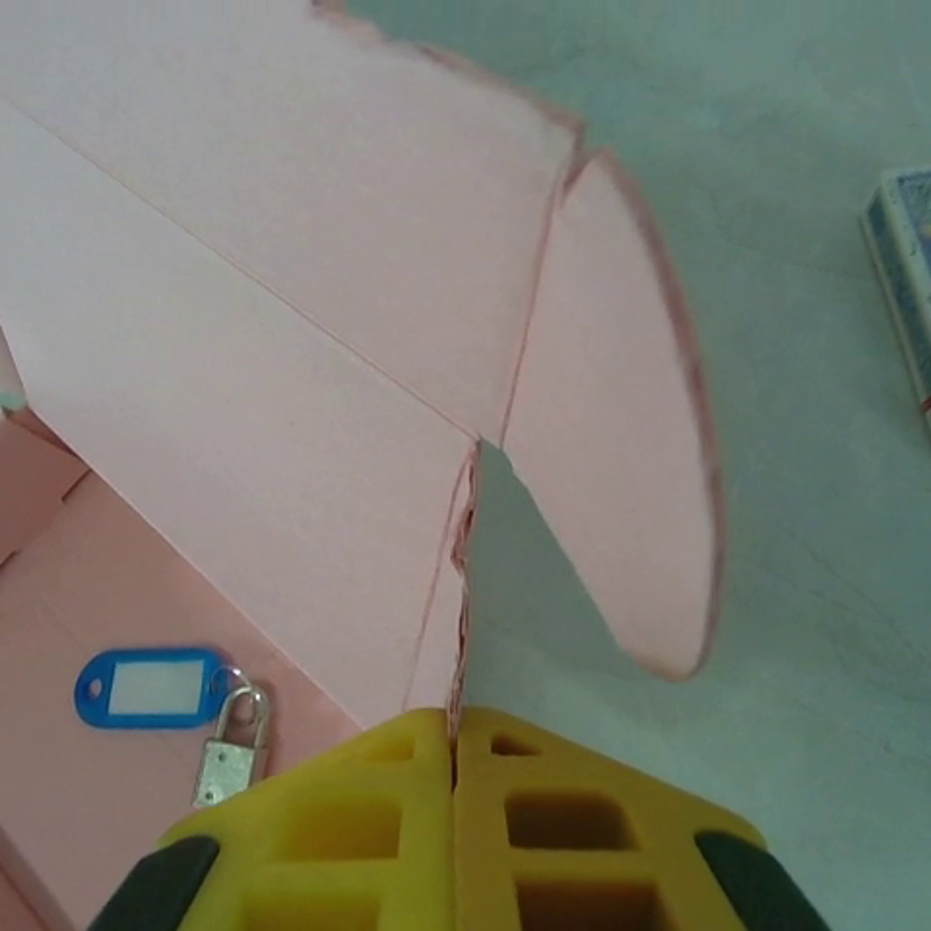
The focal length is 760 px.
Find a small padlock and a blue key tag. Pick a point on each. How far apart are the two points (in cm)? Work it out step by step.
Small padlock: pixel (231, 767), depth ≈ 21.3 cm
Blue key tag: pixel (163, 687), depth ≈ 22.2 cm
Gap across the image ≈ 3.0 cm
Depth gap = 22.2 − 21.3 = 0.9 cm
Total distance = √(gap across the image² + depth gap²) = √(3.0² + 0.9²) = 3.1 cm
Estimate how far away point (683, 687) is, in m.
0.20
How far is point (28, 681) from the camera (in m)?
0.23
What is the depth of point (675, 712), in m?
0.20
